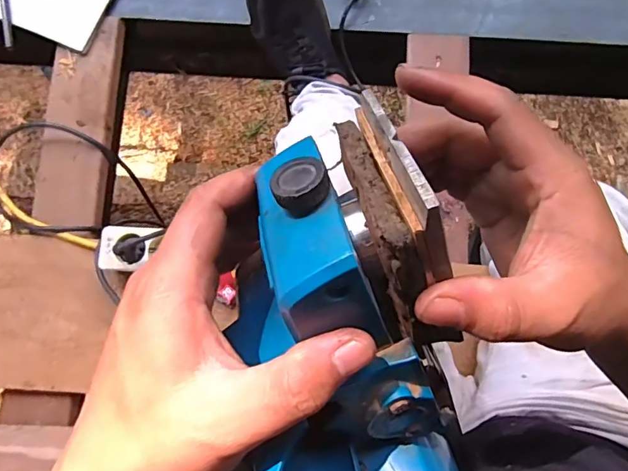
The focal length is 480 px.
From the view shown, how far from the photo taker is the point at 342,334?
6.67 inches

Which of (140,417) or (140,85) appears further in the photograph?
(140,85)

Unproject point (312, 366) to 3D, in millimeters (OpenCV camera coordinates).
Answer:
(1, 44, 167)

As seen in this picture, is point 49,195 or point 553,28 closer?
point 553,28

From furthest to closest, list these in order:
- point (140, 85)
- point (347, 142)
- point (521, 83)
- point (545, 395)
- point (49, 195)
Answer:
point (140, 85)
point (521, 83)
point (49, 195)
point (545, 395)
point (347, 142)

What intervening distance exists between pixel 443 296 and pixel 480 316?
0.57 inches

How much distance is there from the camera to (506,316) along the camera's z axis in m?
0.161

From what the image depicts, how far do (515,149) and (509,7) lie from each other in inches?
23.33

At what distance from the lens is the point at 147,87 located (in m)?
1.738

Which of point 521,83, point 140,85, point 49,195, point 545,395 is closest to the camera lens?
point 545,395

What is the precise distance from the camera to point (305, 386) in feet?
0.541

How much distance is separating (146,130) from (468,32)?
1.344 meters

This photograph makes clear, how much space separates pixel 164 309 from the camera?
184 mm

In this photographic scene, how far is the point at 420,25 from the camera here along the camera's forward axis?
645mm

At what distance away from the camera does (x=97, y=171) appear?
27.69 inches

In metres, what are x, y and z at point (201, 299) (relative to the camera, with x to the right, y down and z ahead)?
(-0.041, 0.023, 0.189)

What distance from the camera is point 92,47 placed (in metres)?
0.723

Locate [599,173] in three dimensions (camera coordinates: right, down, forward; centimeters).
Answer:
(99.2, -21.6, 152.0)

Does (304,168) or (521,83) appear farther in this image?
(521,83)

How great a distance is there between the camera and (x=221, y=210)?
20.1 centimetres

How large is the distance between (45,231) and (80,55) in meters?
0.260

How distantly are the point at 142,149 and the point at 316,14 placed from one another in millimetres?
1216

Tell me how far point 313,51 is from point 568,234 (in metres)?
0.545
